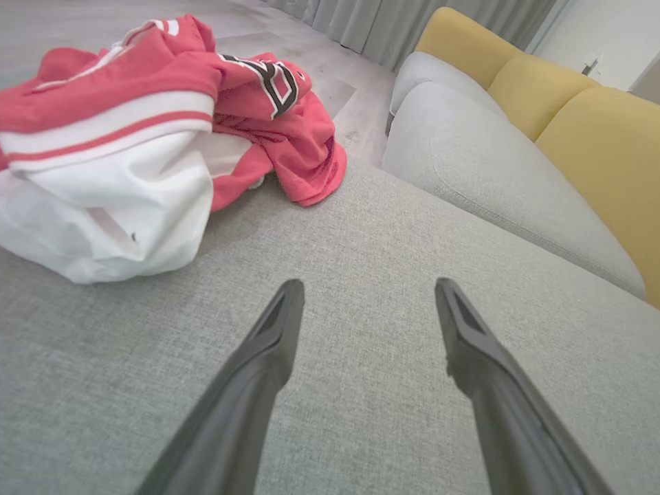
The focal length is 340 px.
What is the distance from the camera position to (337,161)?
0.335 meters

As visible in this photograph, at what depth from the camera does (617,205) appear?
0.848 m

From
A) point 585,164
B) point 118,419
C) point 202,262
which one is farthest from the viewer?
point 585,164

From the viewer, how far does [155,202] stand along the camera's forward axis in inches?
5.44

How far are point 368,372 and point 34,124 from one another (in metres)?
0.178

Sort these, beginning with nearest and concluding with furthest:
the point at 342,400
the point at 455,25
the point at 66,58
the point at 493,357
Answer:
the point at 493,357 → the point at 342,400 → the point at 66,58 → the point at 455,25

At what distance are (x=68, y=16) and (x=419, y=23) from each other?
2772 millimetres

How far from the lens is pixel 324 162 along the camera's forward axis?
0.994ft

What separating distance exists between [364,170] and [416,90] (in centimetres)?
116.0

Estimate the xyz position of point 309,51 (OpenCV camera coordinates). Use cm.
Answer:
(-14.3, -140.1, 246.9)

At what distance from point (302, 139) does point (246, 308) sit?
5.48 inches

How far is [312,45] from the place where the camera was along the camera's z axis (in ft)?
8.692

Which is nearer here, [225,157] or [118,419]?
[118,419]

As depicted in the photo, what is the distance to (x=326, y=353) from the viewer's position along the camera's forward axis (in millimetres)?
175

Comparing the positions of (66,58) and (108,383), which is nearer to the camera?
(108,383)

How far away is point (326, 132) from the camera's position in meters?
0.299

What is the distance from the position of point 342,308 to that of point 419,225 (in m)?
0.149

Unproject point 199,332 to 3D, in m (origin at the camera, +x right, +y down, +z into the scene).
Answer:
(-0.061, 0.040, 0.162)

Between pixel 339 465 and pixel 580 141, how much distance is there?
1436mm

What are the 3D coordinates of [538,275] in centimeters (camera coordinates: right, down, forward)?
(21.8, 2.9, 32.8)

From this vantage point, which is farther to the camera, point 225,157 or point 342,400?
point 225,157

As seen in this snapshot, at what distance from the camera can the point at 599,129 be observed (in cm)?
107.7

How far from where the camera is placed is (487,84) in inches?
94.94
